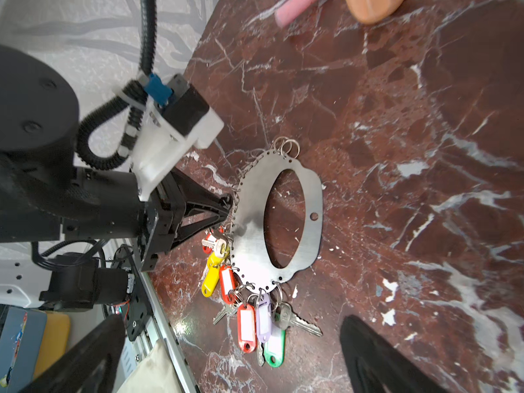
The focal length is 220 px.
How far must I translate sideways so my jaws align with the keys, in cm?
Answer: 2.1 cm to the right.
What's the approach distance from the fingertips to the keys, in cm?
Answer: ~10.6 cm.
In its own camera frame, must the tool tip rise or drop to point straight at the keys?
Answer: Down.
